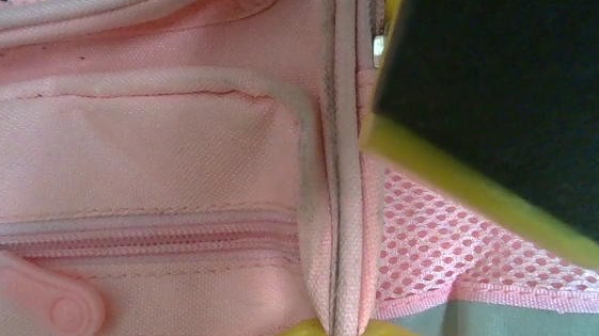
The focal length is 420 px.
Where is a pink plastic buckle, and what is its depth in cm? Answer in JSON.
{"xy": [66, 305], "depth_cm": 9.7}
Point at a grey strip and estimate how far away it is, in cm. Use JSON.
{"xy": [595, 335], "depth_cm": 9.7}
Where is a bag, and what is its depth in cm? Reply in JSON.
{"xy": [189, 204], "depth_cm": 10.1}
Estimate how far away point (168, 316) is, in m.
0.101
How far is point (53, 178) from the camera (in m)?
0.104
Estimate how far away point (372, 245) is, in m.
0.087
